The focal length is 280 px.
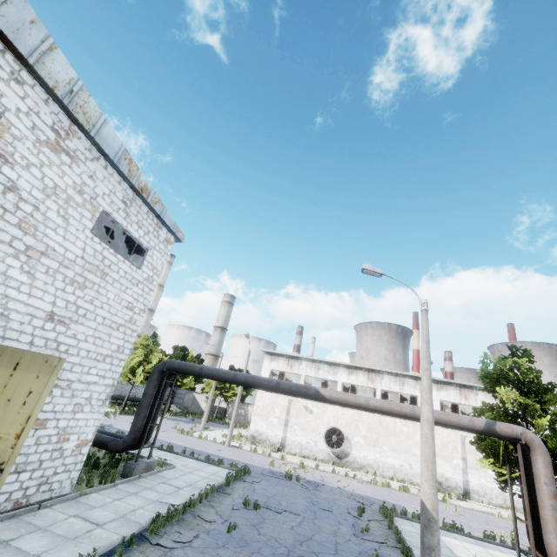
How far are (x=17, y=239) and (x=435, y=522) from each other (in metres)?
14.1

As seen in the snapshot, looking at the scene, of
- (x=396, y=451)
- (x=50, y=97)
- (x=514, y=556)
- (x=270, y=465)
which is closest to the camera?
(x=50, y=97)

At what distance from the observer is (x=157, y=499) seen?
11.0 metres

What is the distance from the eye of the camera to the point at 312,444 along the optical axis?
93.9 ft

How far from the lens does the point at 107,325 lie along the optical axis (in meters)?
10.9

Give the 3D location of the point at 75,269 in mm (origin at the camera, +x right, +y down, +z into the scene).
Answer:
(-6869, -309, 9414)

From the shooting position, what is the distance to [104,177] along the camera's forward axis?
10172 millimetres

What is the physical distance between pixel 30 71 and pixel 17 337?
7.32 metres

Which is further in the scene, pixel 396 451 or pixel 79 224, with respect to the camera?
pixel 396 451

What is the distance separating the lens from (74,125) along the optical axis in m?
8.91

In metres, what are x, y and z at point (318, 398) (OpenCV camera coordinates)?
(1.85, 5.48, 12.75)

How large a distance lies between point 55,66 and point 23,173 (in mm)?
3212

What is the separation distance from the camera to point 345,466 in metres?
27.3

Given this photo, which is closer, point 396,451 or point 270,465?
point 270,465

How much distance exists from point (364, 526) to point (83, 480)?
1248 centimetres

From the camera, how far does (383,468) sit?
87.7 feet

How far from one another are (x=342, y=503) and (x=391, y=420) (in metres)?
14.8

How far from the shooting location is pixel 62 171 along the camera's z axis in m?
8.69

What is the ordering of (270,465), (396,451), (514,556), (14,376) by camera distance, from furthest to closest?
1. (396,451)
2. (270,465)
3. (514,556)
4. (14,376)

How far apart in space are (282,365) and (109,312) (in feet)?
80.4

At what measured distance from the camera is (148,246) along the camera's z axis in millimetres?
12711

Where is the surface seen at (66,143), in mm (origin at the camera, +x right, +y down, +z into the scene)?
(-6640, -4241, 8727)
